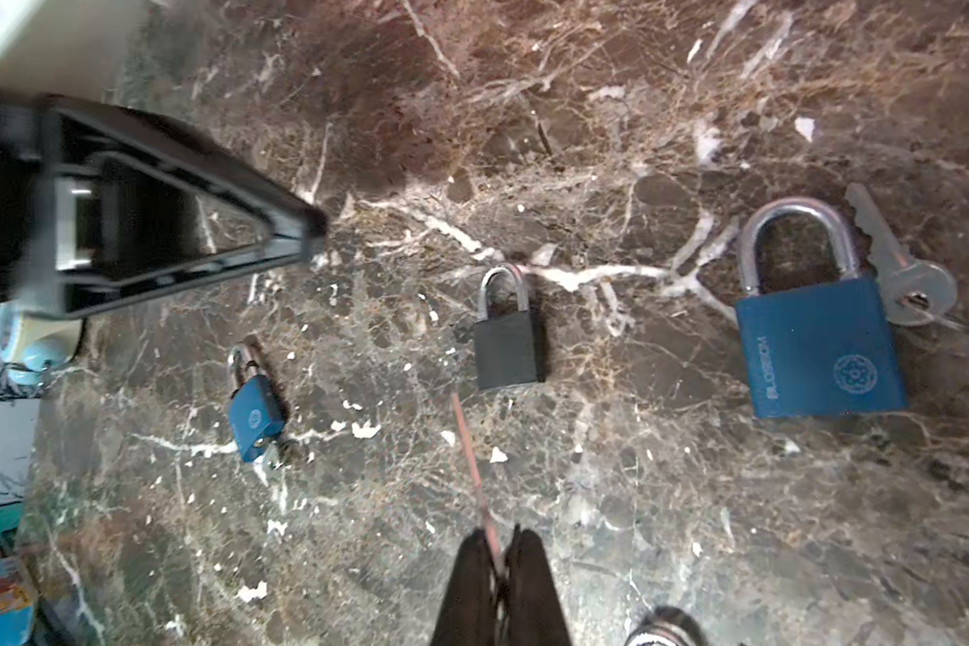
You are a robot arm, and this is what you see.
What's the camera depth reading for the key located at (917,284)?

About 13.9 cm.

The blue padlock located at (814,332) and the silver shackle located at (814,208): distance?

roughly 3.6 cm

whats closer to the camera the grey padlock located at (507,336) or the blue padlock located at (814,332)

Pretty sure it's the blue padlock.

